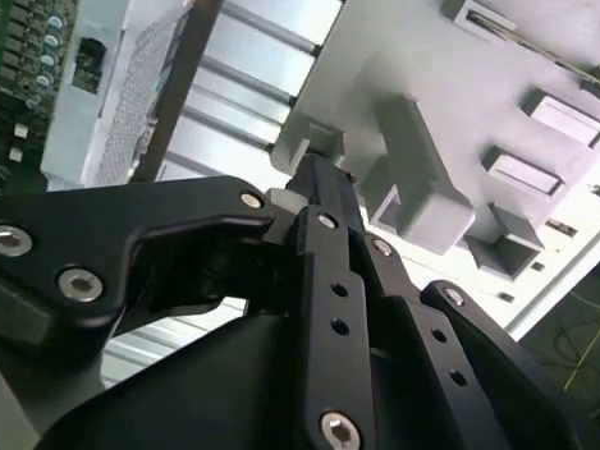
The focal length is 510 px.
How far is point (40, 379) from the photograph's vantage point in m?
0.069

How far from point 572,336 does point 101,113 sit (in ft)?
5.697

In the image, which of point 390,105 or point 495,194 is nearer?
point 390,105

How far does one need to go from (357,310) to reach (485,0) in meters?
0.289

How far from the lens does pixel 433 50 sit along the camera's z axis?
1.084 ft

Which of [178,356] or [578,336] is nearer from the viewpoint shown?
[178,356]

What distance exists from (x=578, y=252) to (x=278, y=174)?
261 mm

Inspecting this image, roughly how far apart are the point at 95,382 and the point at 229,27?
0.983 feet

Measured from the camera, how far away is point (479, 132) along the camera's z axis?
0.360m

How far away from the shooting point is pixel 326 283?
3.75 inches

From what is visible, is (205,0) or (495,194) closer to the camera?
(205,0)

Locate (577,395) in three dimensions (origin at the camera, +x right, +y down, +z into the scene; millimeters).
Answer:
(953, 586, 1767)

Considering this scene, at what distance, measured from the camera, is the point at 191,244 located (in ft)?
0.339

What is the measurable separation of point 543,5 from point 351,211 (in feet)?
0.845

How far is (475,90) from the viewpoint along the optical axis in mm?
344

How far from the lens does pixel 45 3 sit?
304mm

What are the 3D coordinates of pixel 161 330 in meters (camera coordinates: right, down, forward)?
(-0.124, 0.095, 0.455)

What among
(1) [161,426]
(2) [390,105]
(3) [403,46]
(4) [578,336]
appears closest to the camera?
(1) [161,426]

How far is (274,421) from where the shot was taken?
7.2cm

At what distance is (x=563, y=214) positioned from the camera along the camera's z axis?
1.330 ft

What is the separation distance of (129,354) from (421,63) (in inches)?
13.98

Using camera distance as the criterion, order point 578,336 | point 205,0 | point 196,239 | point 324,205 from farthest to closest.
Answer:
1. point 578,336
2. point 205,0
3. point 324,205
4. point 196,239

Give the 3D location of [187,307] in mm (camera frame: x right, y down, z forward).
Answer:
(-24, 18, 110)
